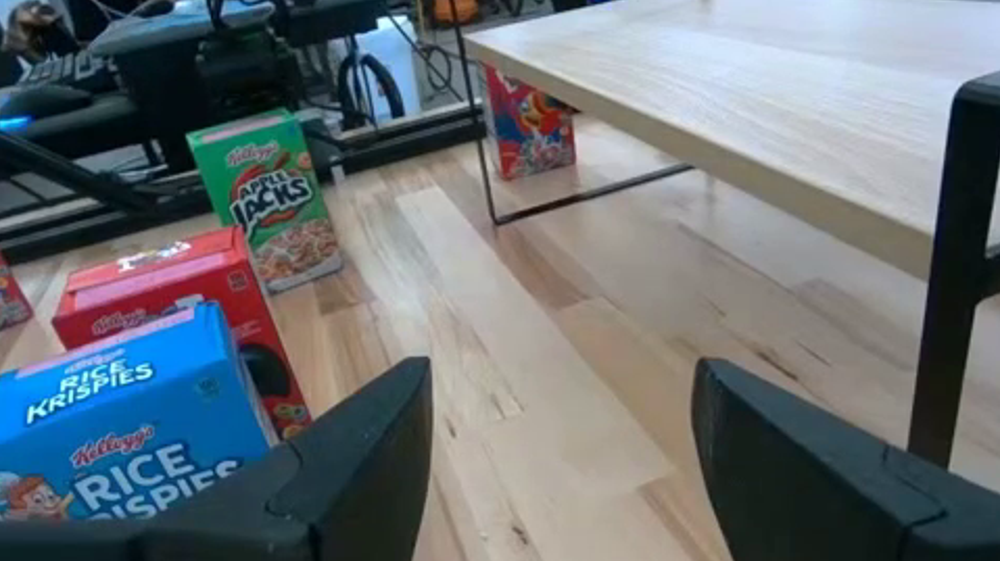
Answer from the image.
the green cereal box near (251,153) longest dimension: 12.1 cm
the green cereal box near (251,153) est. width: 7.2 cm
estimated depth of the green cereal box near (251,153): 46.4 cm
